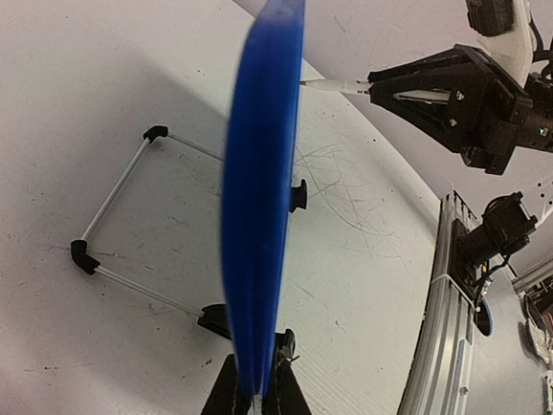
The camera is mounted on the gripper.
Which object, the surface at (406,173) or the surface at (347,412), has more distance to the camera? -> The surface at (406,173)
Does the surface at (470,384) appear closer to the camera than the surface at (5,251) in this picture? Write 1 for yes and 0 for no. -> 0
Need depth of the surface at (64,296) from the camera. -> 17.1 centimetres
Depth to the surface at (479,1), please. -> 15.2 centimetres
